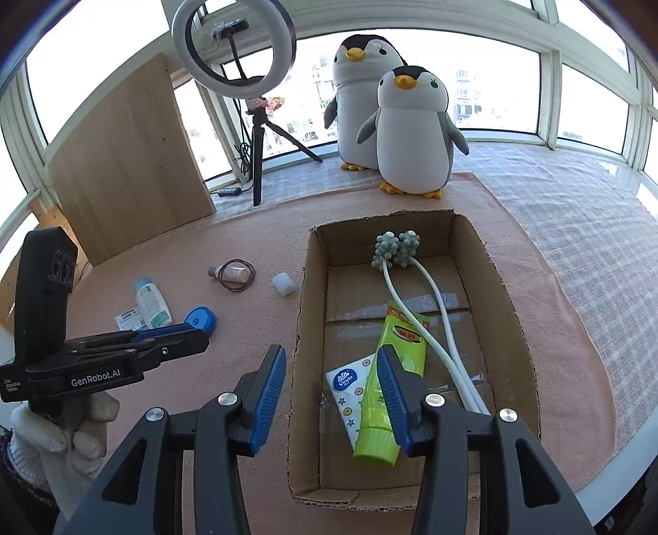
What's the distance to the surface at (138,245) from the camera position?
A: 100 cm B: 53 cm
Answer: B
What's the distance to the surface at (323,337) from the camera position?
A: 3 cm B: 12 cm C: 6 cm D: 25 cm
Answer: D
What's the distance to the surface at (507,103) from the camera position?
A: 205 cm B: 96 cm C: 45 cm
Answer: C
